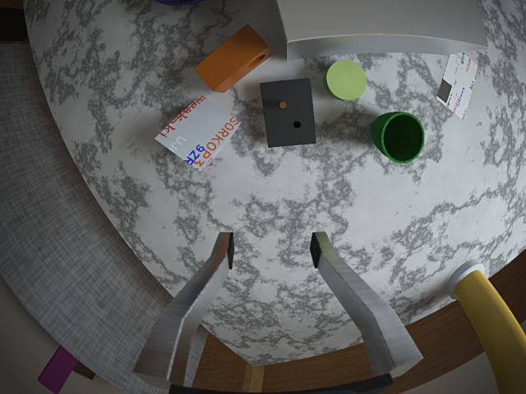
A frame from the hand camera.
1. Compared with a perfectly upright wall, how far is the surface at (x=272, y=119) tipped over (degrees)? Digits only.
90
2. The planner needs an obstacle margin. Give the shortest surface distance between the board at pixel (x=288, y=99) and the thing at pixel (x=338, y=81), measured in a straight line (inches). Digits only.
0.6
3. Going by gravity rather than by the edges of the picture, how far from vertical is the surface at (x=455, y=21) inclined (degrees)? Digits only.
90
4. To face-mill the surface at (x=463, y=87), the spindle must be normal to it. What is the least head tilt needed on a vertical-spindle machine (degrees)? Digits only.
0
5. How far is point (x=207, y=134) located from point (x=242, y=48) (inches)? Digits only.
3.6
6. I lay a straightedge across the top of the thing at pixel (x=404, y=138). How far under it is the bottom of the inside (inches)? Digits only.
1.9
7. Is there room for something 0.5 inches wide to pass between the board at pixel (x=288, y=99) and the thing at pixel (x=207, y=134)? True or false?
true
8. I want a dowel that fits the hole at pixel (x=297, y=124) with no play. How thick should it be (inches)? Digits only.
0.3
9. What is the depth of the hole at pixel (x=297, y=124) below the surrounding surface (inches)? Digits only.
0.3
